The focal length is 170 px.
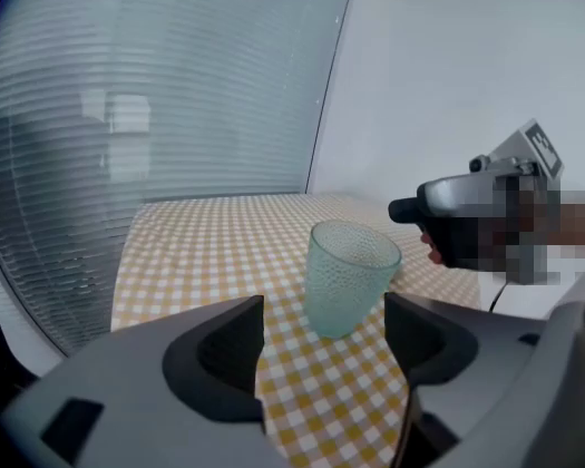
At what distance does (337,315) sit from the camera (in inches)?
5.13

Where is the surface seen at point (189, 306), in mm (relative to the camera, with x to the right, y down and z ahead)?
(-108, 77, 162)

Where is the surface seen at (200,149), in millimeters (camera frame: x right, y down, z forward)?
(-247, -211, 387)

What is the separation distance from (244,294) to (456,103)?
71.4cm

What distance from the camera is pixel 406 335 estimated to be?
60 millimetres

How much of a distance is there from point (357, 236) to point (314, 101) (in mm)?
569

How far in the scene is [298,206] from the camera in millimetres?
484

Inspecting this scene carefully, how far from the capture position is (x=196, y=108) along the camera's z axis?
0.327 m

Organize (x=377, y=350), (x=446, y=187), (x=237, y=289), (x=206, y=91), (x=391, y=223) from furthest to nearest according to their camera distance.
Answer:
(x=391, y=223), (x=206, y=91), (x=237, y=289), (x=377, y=350), (x=446, y=187)

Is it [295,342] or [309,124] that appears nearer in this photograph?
[295,342]

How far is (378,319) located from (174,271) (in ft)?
0.841

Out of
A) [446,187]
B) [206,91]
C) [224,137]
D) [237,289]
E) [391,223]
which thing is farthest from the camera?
[391,223]

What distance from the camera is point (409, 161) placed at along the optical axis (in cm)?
43.9

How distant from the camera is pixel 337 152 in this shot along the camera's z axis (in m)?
0.625

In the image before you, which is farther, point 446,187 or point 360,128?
point 360,128

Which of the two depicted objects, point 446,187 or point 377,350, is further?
point 377,350

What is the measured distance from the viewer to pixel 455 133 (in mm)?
311

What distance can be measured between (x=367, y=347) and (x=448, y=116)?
63.5 centimetres

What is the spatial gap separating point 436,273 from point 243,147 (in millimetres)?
571

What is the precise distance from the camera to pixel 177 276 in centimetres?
19.3

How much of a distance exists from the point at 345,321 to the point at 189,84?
21.13 inches

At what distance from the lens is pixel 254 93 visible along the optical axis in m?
0.376

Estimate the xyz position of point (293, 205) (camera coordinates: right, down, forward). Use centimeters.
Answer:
(0.2, -8.2, 48.4)
